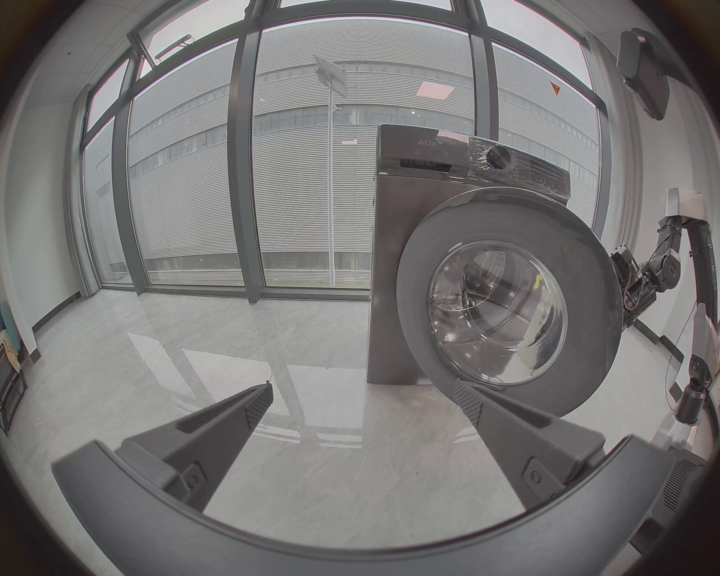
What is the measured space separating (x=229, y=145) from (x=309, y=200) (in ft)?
1.990

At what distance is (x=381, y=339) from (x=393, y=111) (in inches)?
48.08

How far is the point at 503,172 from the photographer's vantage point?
366 mm

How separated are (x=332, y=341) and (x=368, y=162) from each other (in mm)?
1022

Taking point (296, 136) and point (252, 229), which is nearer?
point (296, 136)

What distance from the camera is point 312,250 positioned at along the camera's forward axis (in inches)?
50.12

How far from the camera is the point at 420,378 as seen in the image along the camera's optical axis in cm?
68.5

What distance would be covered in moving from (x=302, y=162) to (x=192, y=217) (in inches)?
36.95

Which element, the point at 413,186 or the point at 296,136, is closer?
the point at 413,186

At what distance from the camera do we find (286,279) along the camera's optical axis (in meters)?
1.370

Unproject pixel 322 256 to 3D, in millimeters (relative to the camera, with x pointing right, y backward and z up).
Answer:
(-248, -1287, 210)

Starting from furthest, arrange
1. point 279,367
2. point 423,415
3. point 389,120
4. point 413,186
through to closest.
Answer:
point 389,120
point 279,367
point 423,415
point 413,186

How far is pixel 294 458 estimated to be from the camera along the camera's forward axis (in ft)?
1.486

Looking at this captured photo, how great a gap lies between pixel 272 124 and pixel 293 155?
0.257 metres

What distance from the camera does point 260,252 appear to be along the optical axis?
50.54 inches

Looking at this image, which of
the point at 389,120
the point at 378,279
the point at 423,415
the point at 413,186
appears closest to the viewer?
the point at 413,186

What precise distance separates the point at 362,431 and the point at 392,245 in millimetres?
582

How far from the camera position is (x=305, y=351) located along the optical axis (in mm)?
886

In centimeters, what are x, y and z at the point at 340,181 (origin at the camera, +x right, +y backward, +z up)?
(-11.6, -108.0, 63.4)

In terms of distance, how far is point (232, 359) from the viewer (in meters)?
0.799

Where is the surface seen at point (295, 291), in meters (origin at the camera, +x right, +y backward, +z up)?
(-0.453, -1.339, -0.029)

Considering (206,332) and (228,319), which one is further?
(228,319)

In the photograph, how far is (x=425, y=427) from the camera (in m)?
0.554
